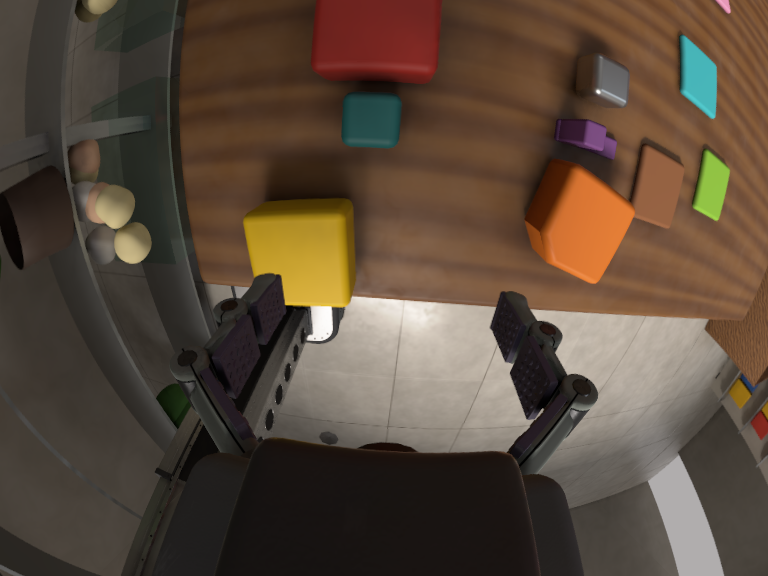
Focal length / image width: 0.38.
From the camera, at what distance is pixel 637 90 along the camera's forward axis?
0.538ft

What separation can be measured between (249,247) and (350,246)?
0.088m

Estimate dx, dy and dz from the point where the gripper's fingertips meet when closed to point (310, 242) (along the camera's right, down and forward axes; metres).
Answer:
(-0.061, -0.042, 0.082)

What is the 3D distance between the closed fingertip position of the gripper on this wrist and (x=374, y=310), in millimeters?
1150

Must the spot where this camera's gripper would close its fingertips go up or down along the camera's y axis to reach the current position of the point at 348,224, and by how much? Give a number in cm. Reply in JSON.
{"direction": "up", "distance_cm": 5.8}

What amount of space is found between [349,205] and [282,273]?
8.1 cm

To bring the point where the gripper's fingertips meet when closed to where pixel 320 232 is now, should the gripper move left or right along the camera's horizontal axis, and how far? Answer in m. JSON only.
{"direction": "left", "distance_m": 0.052}

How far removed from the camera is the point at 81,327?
26.11 inches

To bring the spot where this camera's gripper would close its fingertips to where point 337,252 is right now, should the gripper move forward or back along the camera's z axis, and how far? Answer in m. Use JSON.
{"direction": "forward", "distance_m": 0.085}

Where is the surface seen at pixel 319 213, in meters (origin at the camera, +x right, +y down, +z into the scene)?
(-0.049, -0.057, 0.212)

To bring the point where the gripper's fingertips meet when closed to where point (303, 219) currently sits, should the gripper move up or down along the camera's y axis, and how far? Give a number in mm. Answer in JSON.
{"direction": "up", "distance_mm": 59}

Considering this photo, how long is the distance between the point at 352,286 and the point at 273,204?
0.103m

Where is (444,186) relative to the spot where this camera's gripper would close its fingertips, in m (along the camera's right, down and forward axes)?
(0.051, -0.096, 0.102)

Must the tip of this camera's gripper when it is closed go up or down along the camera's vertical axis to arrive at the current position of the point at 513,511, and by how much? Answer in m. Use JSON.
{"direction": "down", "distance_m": 0.016}

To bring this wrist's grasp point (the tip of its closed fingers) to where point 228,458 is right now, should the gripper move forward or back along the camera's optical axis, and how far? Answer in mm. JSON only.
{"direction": "back", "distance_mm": 96}

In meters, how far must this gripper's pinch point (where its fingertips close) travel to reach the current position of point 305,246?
0.113

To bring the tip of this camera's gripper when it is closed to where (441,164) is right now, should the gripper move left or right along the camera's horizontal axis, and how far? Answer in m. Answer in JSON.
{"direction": "right", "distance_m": 0.047}

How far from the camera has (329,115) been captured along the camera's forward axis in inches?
8.42

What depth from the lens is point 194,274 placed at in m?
1.237

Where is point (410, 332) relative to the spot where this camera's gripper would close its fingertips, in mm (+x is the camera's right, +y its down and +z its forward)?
(121, 202, 1199)
